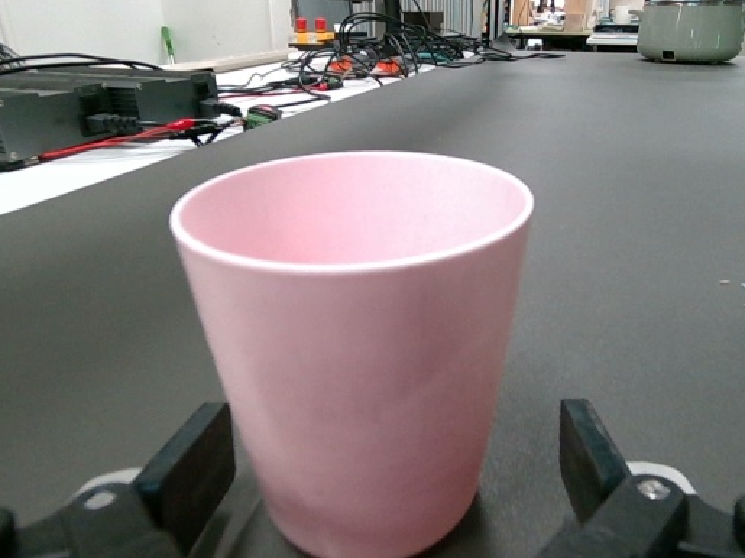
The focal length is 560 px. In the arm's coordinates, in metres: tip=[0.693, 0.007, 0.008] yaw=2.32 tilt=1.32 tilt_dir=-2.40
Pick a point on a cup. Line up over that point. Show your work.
Cup: pixel (355, 275)
Where the gripper would land: (401, 445)
Error right in the picture ≈ -0.001 m
Error up in the picture ≈ -0.054 m, ignoring height (the point only appears above the landing spot because of the viewpoint)
Picture right, in the arm's axes = (cos(yaw), sin(yaw)) = (cos(2.32), sin(2.32)) = (-0.681, 0.732)
Picture up, in the arm's axes = (-sin(yaw), cos(yaw)) = (-0.732, -0.681)
Move = error right × picture right + error up × picture up = -0.001 × (-0.681, 0.732) + (-0.054) × (-0.732, -0.681) = (0.040, 0.036) m
Target = tip + move = (0.693, 0.007) + (0.040, 0.036) = (0.733, 0.043) m
Distance to move = √(0.040² + 0.036²) = 0.054 m
Already lined up (within 0.02 m)? 0.054 ≥ 0.02, so no
